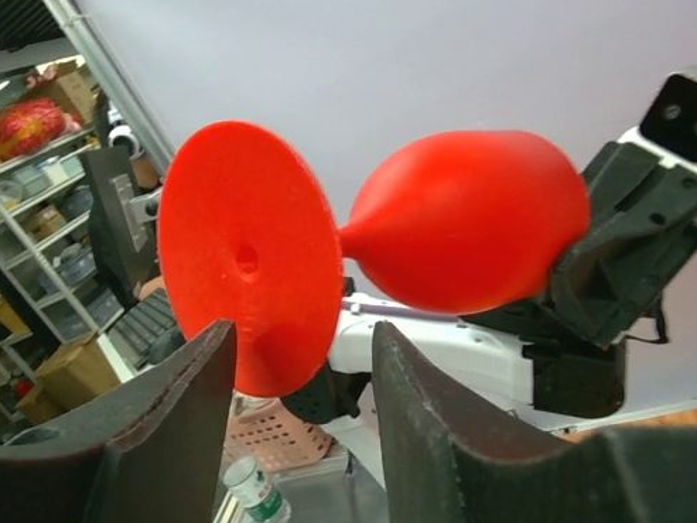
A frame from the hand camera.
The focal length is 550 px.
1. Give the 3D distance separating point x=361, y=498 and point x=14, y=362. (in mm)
4196 mm
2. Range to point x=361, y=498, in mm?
931 mm
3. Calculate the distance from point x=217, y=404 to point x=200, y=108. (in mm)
736 mm
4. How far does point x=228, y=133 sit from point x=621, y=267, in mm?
232 mm
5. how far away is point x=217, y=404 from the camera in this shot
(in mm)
125 mm
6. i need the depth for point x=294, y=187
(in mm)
132 mm
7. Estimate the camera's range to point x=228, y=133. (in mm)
142 mm
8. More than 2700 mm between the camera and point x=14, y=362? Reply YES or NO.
YES
